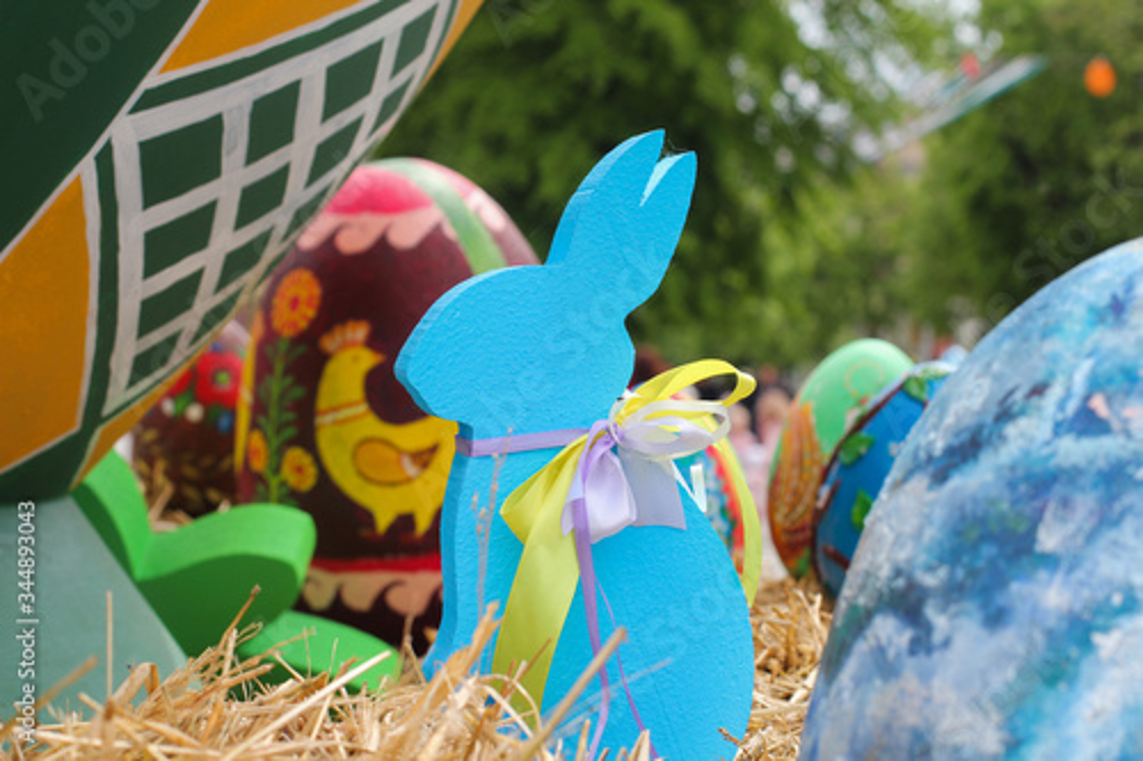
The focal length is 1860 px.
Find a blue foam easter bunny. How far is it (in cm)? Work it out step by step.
Location: (574, 385)
Opposite edges: (588, 174), (661, 755)
Size in pixels = sqrt((661 - 588)^2 + (755 - 174)^2) = 586 px
Physical size: about 41.1 cm
Depth = focal length * physical size / size in pixels = 1860 * 41.1 / 586 = 130.5 cm
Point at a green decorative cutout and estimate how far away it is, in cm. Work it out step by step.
Location: (200, 556)
Opposite edges: (74, 497), (300, 590)
Size in pixels = sqrt((300 - 74)^2 + (590 - 497)^2) = 244 px
Physical size: about 21.3 cm
Depth = focal length * physical size / size in pixels = 1860 * 21.3 / 244 = 162.4 cm
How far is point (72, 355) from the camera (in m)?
1.309
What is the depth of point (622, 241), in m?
1.337
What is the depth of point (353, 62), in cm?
132.5
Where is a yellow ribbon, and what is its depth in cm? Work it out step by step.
Location: (556, 547)
Opposite edges: (492, 666), (730, 364)
Size in pixels = sqrt((730 - 492)^2 + (666 - 364)^2) = 385 px
Physical size: about 26.2 cm
Depth = focal length * physical size / size in pixels = 1860 * 26.2 / 385 = 126.6 cm
